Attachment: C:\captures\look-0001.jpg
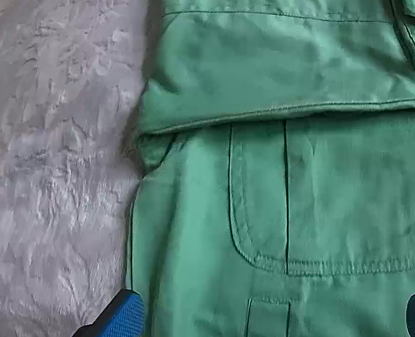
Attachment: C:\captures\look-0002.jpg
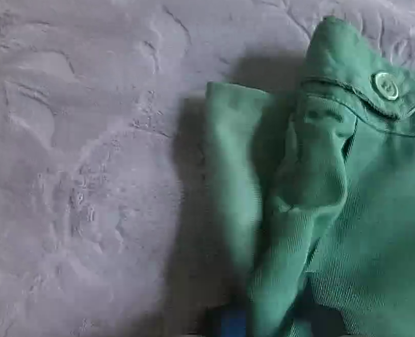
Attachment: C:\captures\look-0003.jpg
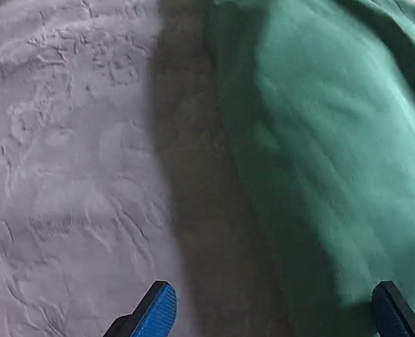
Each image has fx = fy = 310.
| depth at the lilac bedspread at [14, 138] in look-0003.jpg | 204 millimeters |
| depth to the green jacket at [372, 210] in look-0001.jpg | 162 millimeters |
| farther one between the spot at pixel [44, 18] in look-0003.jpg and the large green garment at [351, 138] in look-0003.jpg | The spot at pixel [44, 18] in look-0003.jpg |
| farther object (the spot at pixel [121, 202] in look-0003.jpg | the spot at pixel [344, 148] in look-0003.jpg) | The spot at pixel [121, 202] in look-0003.jpg |
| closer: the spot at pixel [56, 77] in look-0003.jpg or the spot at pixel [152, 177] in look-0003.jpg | The spot at pixel [152, 177] in look-0003.jpg |
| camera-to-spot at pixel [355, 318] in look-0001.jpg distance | 146 millimeters |
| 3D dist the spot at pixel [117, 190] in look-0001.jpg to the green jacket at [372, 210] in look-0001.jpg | 167 millimeters |
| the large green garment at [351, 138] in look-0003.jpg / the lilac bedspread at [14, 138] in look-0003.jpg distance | 225 millimeters |
